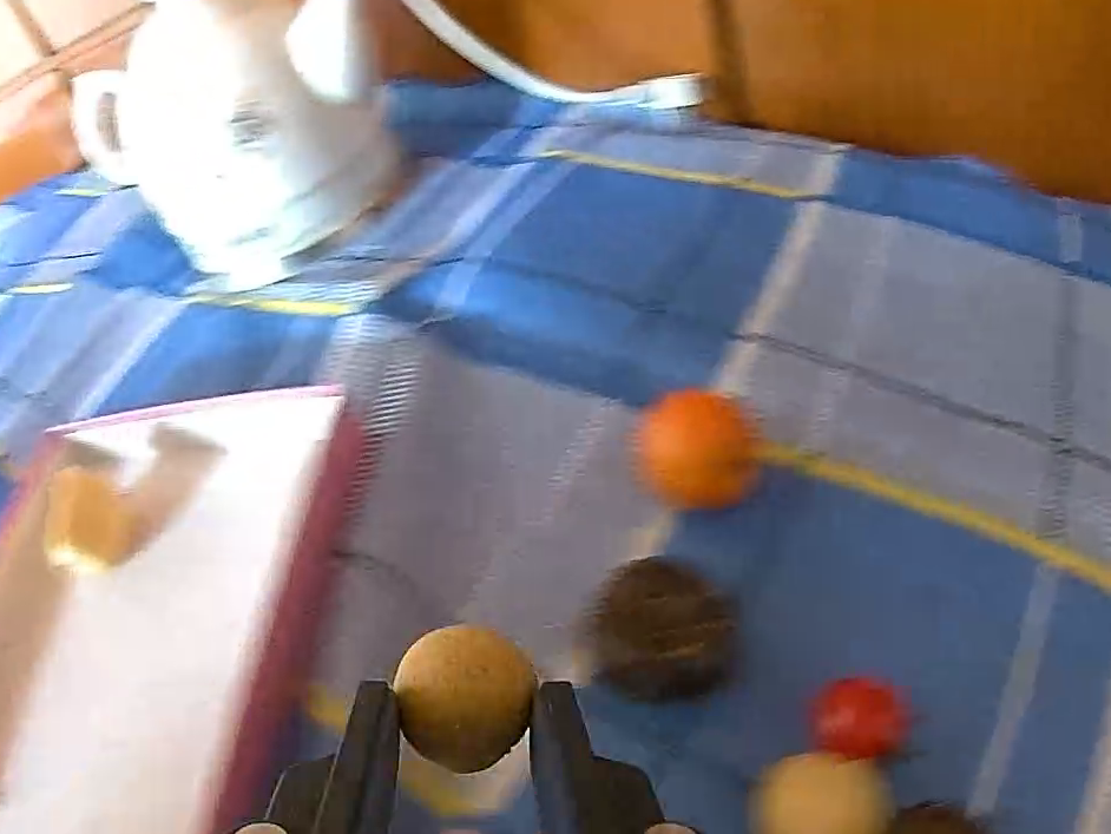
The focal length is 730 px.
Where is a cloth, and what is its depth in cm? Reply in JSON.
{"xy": [1031, 465], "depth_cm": 19.7}
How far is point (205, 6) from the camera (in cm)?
30.4
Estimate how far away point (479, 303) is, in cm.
31.4
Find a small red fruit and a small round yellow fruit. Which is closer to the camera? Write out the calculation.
Small red fruit: pixel (861, 720), depth ≈ 16.4 cm
Small round yellow fruit: pixel (461, 683), depth ≈ 11.5 cm
Depths: 11.5 < 16.4
Closer to the camera: small round yellow fruit
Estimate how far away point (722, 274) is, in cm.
28.8
